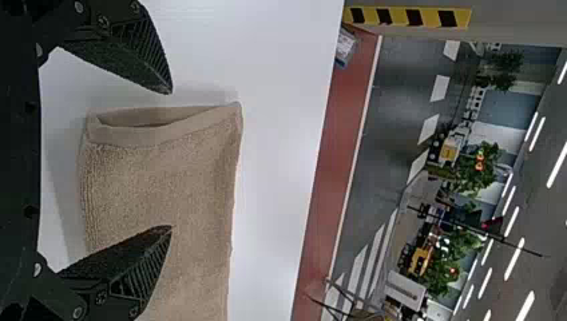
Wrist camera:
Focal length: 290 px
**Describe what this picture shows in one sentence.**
A black gripper reaches over a folded beige towel on a white table, with a large indoor space with plants, floor markings and ceiling lights seen sideways in the background.

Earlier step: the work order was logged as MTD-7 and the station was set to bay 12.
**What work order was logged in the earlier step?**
MTD-7

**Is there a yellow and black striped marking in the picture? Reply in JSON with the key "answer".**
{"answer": "yes"}

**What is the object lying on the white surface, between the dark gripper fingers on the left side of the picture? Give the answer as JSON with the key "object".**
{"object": "towel"}

**Is distance camera to point column 306, row 273 smaller than 5 feet? Reply YES or NO.**
NO

**Along the viewing direction, how far away is point column 123, row 92, in feet?**
~0.8 feet

